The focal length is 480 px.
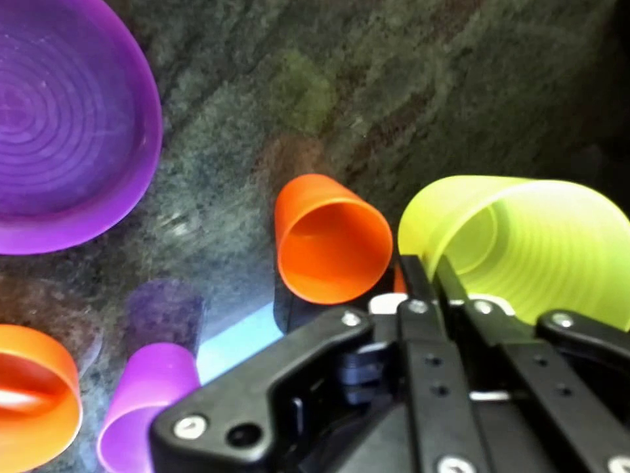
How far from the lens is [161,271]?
0.380 meters

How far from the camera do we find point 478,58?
0.362 meters

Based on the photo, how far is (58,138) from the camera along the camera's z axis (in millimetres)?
319

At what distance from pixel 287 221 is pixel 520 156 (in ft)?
0.750

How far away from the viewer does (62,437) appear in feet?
1.236

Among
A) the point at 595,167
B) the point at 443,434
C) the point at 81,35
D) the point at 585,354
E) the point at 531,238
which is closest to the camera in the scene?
the point at 443,434

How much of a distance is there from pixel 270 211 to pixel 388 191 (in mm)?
98

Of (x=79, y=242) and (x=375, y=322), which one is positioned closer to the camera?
(x=375, y=322)

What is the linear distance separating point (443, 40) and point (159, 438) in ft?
1.128

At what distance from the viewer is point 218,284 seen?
396 millimetres

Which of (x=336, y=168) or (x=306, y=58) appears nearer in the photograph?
(x=306, y=58)

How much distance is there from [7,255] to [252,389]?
0.327 metres

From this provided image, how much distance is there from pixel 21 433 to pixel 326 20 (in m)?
0.393

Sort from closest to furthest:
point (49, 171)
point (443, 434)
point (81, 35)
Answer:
point (443, 434) → point (81, 35) → point (49, 171)

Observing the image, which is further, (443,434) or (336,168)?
(336,168)

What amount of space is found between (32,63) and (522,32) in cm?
33.7

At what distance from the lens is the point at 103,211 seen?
0.337m

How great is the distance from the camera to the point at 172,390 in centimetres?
34.7

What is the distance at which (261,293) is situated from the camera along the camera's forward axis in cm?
40.9

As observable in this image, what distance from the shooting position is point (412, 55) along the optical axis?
0.350 metres

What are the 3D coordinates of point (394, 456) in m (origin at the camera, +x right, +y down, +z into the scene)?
(0.013, 0.037, 0.080)

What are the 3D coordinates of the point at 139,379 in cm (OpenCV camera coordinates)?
(-12.9, 10.5, 35.9)

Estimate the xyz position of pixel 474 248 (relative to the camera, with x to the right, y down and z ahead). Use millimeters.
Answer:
(79, 6, 236)
